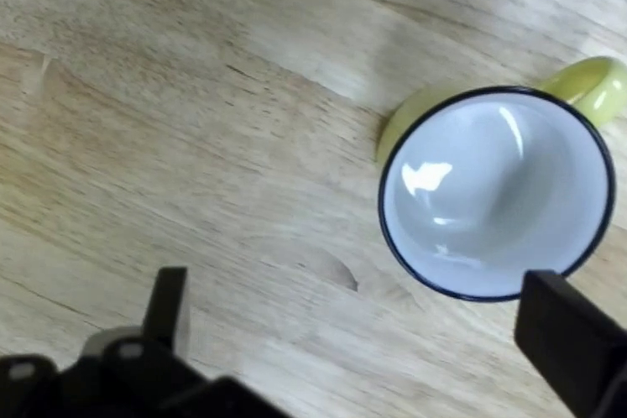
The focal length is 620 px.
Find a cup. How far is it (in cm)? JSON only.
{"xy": [495, 192], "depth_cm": 33.9}
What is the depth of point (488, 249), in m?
0.317
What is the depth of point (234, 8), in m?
0.336
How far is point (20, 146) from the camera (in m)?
0.376
